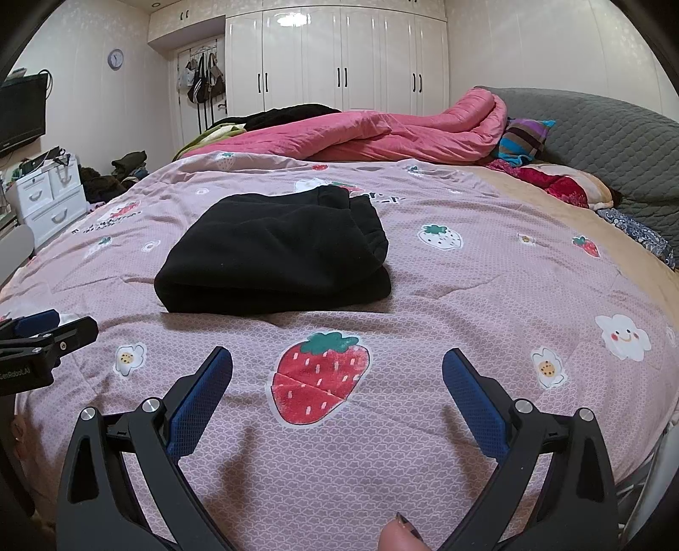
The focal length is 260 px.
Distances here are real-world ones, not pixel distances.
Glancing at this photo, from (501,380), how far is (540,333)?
0.065m

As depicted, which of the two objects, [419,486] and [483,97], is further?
[483,97]

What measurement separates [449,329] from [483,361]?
39 mm

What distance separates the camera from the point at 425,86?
2.137 m

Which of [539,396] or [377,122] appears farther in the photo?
[377,122]

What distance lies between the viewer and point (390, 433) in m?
0.111

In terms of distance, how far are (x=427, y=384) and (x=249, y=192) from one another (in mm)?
535

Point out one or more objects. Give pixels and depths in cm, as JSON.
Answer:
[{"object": "strawberry-print quilt", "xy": [467, 296], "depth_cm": 19.5}, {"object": "black garment", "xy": [276, 258], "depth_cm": 19.8}]

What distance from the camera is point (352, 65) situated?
198.5 centimetres

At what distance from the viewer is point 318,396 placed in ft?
0.440

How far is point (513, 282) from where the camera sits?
231 mm

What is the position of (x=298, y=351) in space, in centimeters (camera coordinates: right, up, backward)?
(-2.5, -4.8, -16.3)

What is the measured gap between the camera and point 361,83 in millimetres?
2116

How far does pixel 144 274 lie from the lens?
10.60 inches

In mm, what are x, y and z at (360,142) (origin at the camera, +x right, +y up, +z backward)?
(90, 547, -946)

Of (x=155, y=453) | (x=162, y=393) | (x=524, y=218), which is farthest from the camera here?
(x=524, y=218)

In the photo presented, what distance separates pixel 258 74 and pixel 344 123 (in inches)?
78.78

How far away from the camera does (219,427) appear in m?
0.114
